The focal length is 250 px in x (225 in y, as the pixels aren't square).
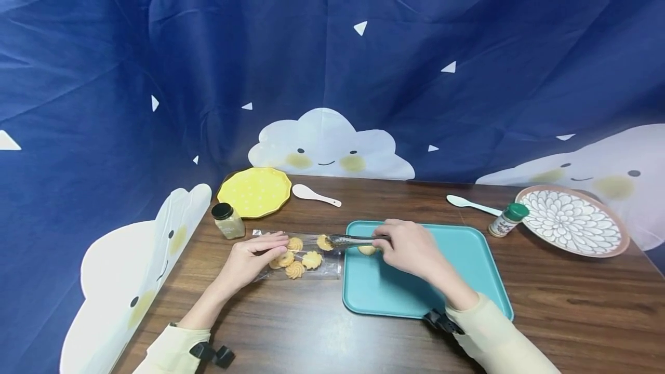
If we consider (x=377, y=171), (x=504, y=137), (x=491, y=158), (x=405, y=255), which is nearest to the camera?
(x=405, y=255)

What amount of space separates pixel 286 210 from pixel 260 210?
68 mm

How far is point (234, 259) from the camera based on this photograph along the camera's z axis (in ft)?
1.543

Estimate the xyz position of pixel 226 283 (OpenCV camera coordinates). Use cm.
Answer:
(-18.2, 19.6, 45.1)

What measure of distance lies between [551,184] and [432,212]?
311 mm

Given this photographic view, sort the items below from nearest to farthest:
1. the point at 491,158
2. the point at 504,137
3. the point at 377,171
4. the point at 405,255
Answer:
1. the point at 405,255
2. the point at 504,137
3. the point at 491,158
4. the point at 377,171

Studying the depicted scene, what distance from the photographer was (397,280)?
19.69 inches

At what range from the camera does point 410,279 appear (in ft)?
1.633

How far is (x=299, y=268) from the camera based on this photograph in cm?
53.7

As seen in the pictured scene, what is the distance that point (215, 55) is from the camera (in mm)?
460

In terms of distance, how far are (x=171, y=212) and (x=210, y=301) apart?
0.204m

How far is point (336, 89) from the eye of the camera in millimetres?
502

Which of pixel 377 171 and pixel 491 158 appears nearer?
pixel 491 158

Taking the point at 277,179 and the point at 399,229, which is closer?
the point at 399,229

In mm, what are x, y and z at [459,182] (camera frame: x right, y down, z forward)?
(374, -14, 698)

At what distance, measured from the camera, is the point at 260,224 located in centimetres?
63.8

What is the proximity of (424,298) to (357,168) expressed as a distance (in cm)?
38.1

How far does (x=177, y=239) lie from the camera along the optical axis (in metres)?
0.550

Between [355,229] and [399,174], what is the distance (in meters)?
0.222

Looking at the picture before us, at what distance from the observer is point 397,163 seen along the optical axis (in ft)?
2.122

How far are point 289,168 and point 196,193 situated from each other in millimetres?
260

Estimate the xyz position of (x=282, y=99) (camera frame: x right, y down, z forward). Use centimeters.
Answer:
(-9.4, -20.8, 53.3)

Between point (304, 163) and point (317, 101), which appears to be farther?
point (304, 163)
